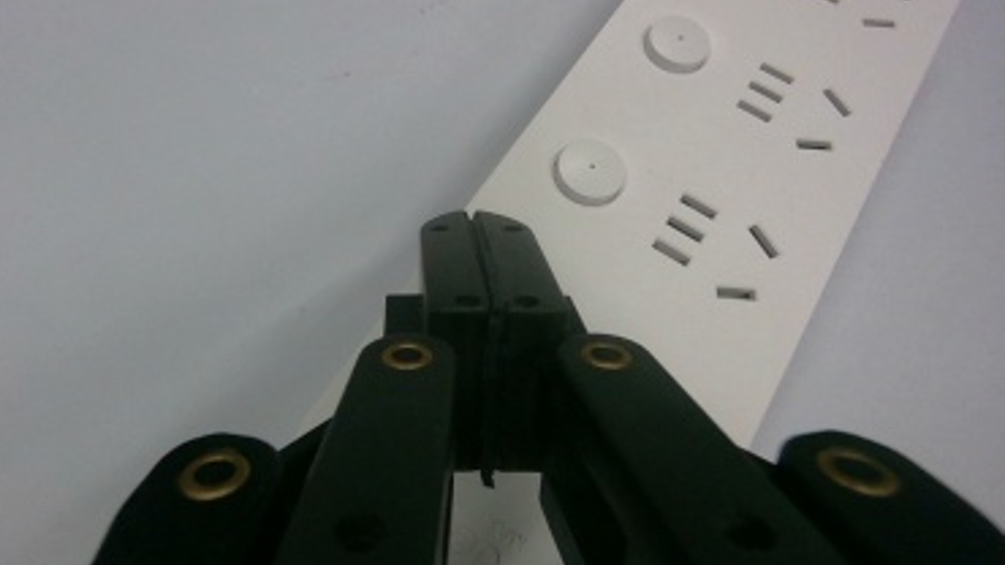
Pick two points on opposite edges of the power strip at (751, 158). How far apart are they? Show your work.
Physical span ≈ 6.8 cm
Edge pixels: (572, 73), (859, 209)
Apparent span = √((859 − 572)² + (209 − 73)²) = 318 px
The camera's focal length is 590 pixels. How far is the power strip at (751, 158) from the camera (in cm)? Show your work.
Depth = focal length × physical span / apparent span = 590 × 6.8 / 318 = 12.6 cm
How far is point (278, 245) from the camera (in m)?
0.149
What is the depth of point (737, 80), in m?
0.135
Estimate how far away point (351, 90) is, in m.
0.168
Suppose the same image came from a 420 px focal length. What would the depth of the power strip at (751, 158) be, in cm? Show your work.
Depth = focal length × physical span / apparent span = 420 × 6.8 / 318 = 9.0 cm
